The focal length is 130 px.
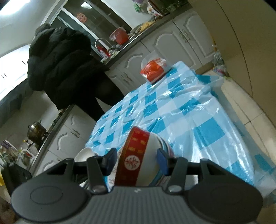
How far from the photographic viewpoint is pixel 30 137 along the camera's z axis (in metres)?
1.021

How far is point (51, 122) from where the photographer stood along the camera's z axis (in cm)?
150.7

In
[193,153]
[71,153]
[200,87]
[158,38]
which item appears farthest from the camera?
[71,153]

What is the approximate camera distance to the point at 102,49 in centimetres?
150.3

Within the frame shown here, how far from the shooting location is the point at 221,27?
1.414 feet

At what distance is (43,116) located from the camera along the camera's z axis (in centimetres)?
144.5

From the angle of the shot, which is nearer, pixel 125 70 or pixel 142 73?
pixel 142 73

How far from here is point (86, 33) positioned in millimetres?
1421

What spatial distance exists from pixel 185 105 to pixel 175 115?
34 mm

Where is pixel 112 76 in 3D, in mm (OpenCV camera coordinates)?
(-267, -459, 1256)

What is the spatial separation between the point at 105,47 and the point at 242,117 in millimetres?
1736

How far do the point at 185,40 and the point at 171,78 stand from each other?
838 millimetres

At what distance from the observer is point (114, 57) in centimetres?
111.1

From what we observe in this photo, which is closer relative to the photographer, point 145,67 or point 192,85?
point 192,85

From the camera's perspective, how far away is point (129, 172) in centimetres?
11.7

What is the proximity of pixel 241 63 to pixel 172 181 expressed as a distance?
0.802 m

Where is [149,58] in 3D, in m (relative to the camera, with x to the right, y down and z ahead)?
(0.046, -0.252, 0.478)
